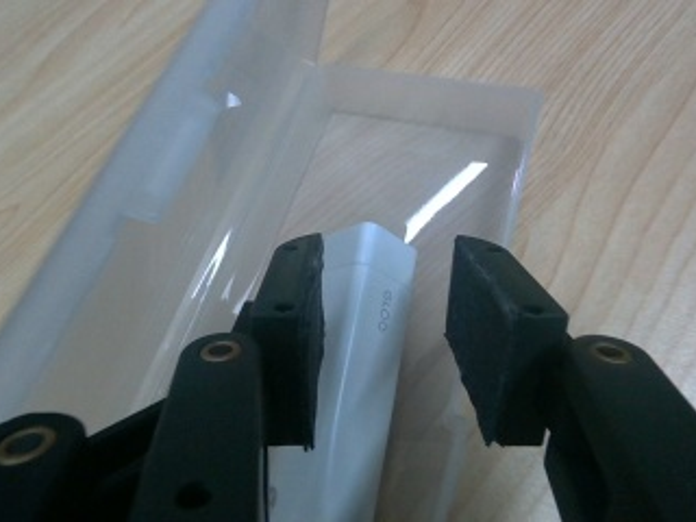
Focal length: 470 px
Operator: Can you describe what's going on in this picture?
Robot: Two dark gripper fingers reach into an open, see-through plastic container on a wood-grain surface, with a long, pale object lying inside it between them.
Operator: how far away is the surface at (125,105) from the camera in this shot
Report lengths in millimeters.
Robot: 191 millimetres, roughly.
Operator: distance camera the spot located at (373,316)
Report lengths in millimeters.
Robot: It's roughly 102 millimetres from the lens.
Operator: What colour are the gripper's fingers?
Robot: The gripper's fingers are black.
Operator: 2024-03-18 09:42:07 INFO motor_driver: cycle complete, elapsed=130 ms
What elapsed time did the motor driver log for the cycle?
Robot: The log gives an elapsed time of 130 ms.
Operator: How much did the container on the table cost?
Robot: The photo can't tell me that.
